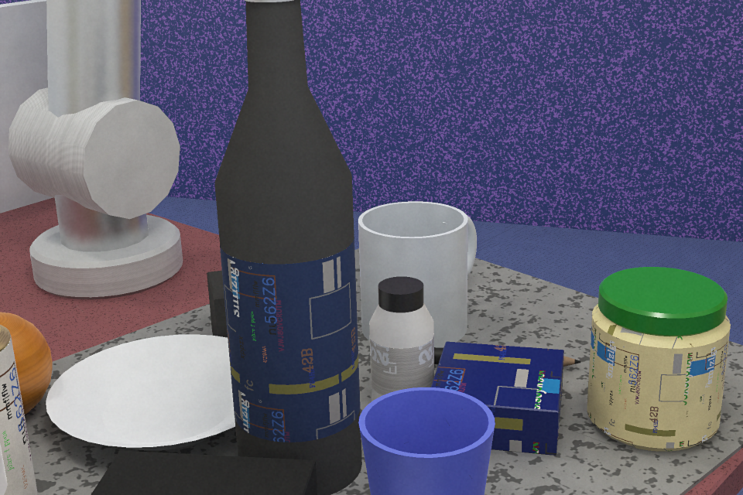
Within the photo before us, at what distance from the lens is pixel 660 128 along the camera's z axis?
285.9 centimetres

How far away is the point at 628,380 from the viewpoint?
628 mm

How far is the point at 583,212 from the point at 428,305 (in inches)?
91.41

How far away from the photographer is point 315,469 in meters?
0.580

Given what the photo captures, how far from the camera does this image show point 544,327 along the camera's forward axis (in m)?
0.811

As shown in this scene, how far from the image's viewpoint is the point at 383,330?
671 mm

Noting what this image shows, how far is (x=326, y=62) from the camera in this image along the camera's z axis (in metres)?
3.087

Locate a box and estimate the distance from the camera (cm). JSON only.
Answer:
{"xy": [509, 390], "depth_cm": 65.4}

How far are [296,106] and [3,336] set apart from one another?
189 millimetres

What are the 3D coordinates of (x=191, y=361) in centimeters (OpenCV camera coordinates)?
(-13.1, 8.3, 75.0)

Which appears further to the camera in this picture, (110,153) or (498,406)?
(110,153)

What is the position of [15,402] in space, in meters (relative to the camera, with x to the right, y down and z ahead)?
(-0.181, 0.079, 0.523)

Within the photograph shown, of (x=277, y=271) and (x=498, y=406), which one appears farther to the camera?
(x=498, y=406)

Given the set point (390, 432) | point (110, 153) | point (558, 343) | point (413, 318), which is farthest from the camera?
point (110, 153)

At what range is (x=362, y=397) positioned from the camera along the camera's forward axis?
0.715 metres

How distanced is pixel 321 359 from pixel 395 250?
0.192 metres

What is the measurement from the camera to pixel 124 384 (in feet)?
2.394

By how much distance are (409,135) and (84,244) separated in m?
2.244

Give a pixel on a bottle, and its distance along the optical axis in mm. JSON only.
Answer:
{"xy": [401, 338], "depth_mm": 667}
